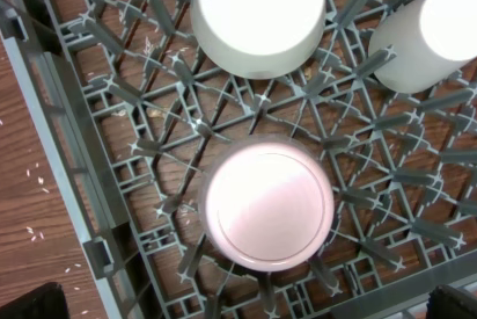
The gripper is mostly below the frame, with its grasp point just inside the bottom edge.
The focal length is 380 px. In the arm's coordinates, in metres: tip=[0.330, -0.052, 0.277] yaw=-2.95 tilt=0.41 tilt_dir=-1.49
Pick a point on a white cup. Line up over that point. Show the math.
White cup: pixel (257, 9)
Where the gripper would land: (234, 207)
Error right in the image ~ 0.017 m
Error up in the image ~ 0.149 m
Image right, in the arm's axes = (cos(yaw), sin(yaw)) = (cos(-2.95), sin(-2.95)) = (-0.982, -0.190)
Image up, in the arm's axes = (-sin(yaw), cos(yaw)) = (0.190, -0.982)
Move = error right * image right + error up * image up = 0.017 * (-0.982, -0.190) + 0.149 * (0.190, -0.982) = (0.012, -0.150) m
Target = tip + move = (0.330, -0.052) + (0.012, -0.150) = (0.342, -0.202) m
Distance to move = sqrt(0.012**2 + (-0.150)**2) = 0.150 m
Lined up already (within 0.02 m)? 0.150 >= 0.02, so no
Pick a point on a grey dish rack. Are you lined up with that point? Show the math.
Grey dish rack: pixel (471, 168)
Where the gripper would land: (234, 207)
Error right in the image ~ 0.237 m
Error up in the image ~ 0.027 m
Image right, in the arm's axes = (cos(yaw), sin(yaw)) = (cos(-2.95), sin(-2.95)) = (-0.982, -0.190)
Image up, in the arm's axes = (-sin(yaw), cos(yaw)) = (0.190, -0.982)
Move = error right * image right + error up * image up = 0.237 * (-0.982, -0.190) + 0.027 * (0.190, -0.982) = (-0.228, -0.072) m
Target = tip + move = (0.330, -0.052) + (-0.228, -0.072) = (0.102, -0.124) m
Distance to move = sqrt((-0.228)**2 + (-0.072)**2) = 0.239 m
Lined up (within 0.02 m)? 0.239 >= 0.02, so no
